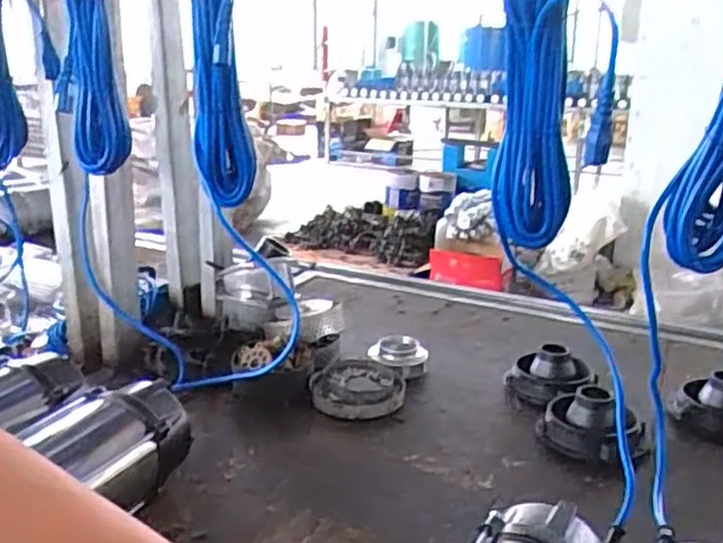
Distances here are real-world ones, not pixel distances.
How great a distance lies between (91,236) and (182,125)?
1.017 ft

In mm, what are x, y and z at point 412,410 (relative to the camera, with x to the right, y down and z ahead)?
(75, 202, 1046)

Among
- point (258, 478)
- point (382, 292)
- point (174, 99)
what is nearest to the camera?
point (258, 478)

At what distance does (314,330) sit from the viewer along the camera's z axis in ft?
3.79

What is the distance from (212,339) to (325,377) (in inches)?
8.50

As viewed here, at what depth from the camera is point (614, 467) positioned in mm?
892

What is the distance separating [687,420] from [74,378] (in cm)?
84.8

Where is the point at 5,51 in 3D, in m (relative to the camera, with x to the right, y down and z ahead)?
(-0.526, -0.325, 1.064)

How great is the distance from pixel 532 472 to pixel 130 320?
0.64 m

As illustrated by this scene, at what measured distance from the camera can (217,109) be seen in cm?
86.8

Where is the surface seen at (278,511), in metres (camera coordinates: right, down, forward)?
(-0.095, 0.272, 0.816)

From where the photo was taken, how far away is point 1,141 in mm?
1131

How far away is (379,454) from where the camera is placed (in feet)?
3.15

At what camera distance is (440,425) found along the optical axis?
101.2 centimetres

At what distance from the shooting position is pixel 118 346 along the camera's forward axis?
1145mm

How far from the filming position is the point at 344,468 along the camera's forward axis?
937 mm

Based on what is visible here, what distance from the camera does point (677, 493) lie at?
87.6 centimetres

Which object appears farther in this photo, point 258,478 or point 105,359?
point 105,359

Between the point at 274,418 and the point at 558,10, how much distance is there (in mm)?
701

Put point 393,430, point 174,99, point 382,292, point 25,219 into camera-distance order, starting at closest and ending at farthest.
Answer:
1. point 393,430
2. point 174,99
3. point 382,292
4. point 25,219

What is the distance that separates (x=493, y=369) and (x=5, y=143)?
866mm

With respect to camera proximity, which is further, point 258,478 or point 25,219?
point 25,219

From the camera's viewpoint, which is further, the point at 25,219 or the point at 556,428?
the point at 25,219
